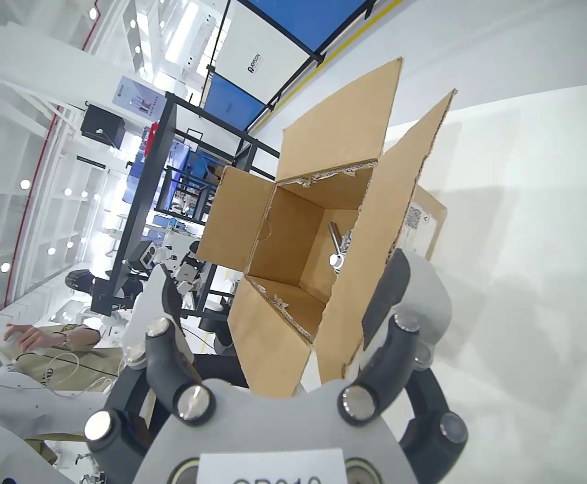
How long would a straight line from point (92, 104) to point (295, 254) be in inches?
168 inches.
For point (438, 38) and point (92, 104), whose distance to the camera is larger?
Point (92, 104).
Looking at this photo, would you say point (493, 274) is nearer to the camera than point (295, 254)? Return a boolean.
True
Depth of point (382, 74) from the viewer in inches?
10 inches.
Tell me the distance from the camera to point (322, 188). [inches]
17 inches.
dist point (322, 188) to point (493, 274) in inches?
11 inches.
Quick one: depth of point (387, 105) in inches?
9 inches.
